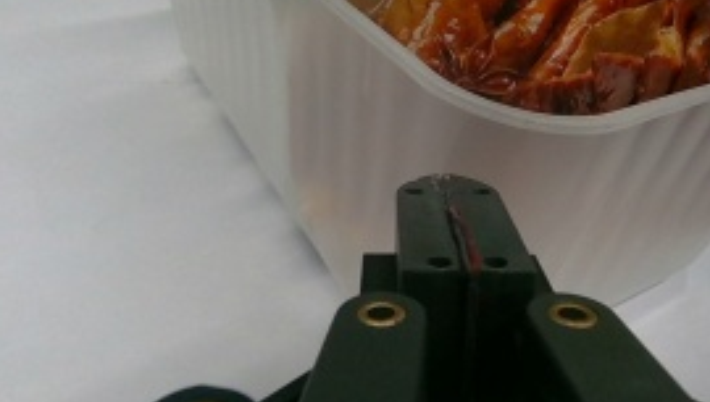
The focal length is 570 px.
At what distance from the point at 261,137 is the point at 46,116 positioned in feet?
0.35

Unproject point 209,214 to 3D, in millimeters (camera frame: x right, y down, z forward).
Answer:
(-53, 5, 211)

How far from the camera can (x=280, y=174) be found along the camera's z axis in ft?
0.66

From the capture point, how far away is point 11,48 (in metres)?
0.28

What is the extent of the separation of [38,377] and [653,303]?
19.1 centimetres

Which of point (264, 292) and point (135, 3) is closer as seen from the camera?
point (264, 292)

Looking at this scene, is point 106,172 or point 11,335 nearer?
point 11,335

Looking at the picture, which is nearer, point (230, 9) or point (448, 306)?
point (448, 306)

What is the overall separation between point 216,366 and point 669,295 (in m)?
0.15

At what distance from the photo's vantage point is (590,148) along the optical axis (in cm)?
9.6

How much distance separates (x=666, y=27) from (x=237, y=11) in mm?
135

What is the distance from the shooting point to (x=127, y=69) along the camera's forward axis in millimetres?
276

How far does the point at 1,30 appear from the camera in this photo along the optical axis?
29.4cm

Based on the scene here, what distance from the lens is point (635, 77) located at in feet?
0.55

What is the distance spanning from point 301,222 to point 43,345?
0.273 ft

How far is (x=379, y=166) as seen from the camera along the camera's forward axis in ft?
0.39

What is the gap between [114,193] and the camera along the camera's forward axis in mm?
215

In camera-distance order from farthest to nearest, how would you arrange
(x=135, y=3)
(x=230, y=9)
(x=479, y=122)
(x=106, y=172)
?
(x=135, y=3) → (x=106, y=172) → (x=230, y=9) → (x=479, y=122)

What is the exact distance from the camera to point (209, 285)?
18.7 centimetres

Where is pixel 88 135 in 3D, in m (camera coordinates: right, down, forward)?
(-0.109, -0.027, 0.239)

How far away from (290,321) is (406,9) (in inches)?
4.18

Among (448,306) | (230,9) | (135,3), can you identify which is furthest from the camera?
(135,3)

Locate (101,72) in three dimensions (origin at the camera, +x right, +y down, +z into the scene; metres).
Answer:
(-0.119, -0.061, 0.273)
